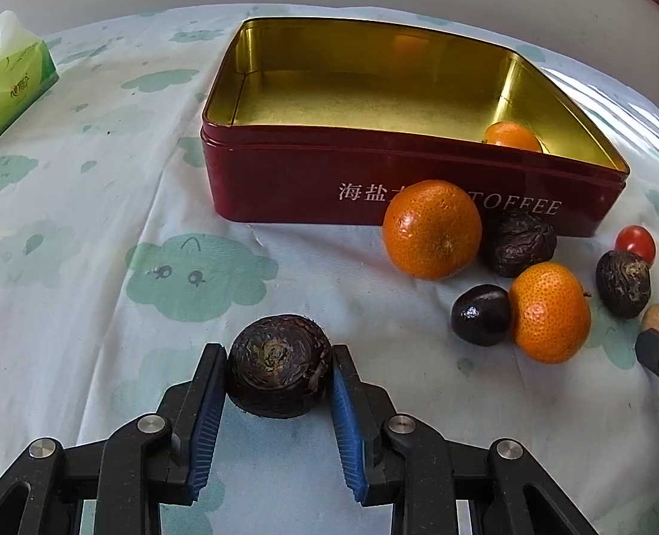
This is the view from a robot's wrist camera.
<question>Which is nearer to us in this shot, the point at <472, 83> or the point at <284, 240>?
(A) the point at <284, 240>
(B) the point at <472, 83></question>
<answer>(A)</answer>
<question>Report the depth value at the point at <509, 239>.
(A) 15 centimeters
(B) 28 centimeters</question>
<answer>(A)</answer>
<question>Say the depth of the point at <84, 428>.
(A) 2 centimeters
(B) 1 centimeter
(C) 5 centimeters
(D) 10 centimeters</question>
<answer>(D)</answer>
